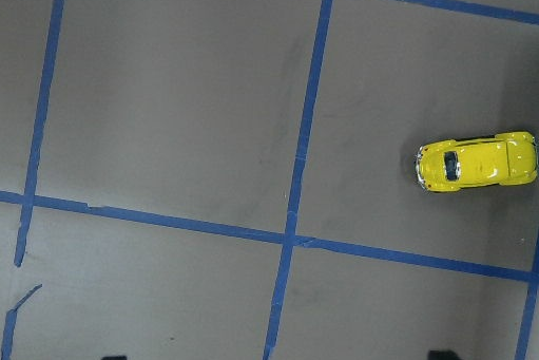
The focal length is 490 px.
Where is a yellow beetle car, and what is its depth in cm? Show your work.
Location: (504, 159)
Endpoints: (415, 169), (537, 156)
Apparent size = √((537 - 415)² + (169 - 156)²) = 123 px
Real size ≈ 10.5 cm
Distance from the camera = focal length × real size / apparent size = 490 × 10.5 / 123 = 41.8 cm
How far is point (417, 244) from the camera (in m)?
0.464
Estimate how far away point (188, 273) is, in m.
0.462
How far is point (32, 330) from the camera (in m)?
0.464
